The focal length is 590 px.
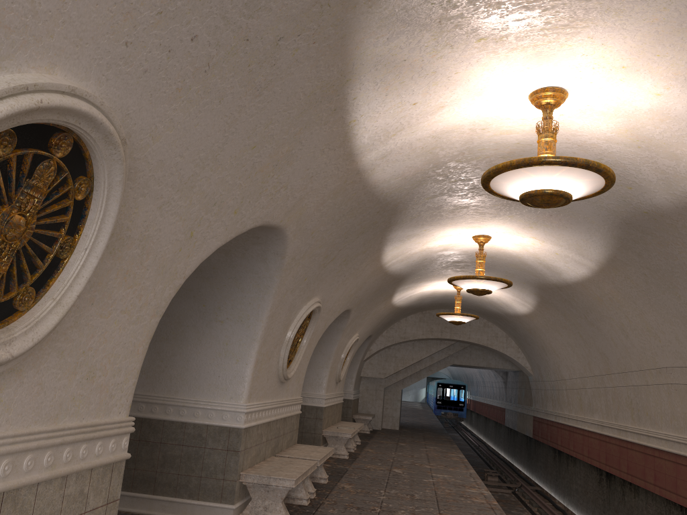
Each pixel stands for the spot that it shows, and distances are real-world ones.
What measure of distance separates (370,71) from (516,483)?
16083 mm

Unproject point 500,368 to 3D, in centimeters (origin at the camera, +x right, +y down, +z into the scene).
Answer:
(547, 386, 2069)

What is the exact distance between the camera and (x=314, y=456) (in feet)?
26.9

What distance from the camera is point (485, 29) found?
3913 mm

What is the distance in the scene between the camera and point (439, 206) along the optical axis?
774cm

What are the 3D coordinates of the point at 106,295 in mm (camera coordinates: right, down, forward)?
(-1290, 206, 3236)

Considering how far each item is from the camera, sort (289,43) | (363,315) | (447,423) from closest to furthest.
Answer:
(289,43)
(363,315)
(447,423)

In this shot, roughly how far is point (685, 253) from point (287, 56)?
210 inches

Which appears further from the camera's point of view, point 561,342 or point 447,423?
point 447,423

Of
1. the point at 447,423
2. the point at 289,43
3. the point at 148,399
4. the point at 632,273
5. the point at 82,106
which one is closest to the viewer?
the point at 82,106

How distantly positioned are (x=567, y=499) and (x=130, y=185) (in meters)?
14.6

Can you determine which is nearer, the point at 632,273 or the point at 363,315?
the point at 632,273

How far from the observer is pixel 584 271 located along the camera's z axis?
9.27 meters

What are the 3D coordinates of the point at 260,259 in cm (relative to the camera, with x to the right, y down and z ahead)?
(-84, 2, 602)

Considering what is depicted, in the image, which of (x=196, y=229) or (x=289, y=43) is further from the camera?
(x=196, y=229)

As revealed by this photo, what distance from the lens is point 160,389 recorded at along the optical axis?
659cm

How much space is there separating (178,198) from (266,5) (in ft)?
4.04

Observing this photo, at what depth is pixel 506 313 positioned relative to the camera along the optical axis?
15.8 m

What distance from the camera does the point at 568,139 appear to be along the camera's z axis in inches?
221

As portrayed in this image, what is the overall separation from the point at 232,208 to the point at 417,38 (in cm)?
169

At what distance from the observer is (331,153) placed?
4.82m

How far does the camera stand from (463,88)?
466 centimetres

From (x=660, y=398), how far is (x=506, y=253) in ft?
10.7
